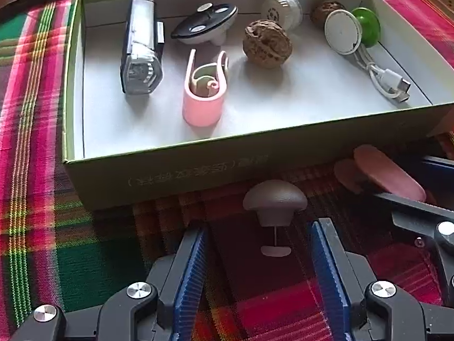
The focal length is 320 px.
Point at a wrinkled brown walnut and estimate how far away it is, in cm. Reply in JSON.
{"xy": [267, 43], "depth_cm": 18.8}
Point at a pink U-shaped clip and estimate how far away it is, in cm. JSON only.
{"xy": [203, 87], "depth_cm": 16.6}
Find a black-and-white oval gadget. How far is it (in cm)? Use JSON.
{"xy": [203, 24], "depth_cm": 19.0}
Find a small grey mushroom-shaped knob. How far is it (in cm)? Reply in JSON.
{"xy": [275, 203], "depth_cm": 12.3}
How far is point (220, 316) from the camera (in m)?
0.112
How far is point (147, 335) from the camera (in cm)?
6.6
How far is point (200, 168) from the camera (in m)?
0.125
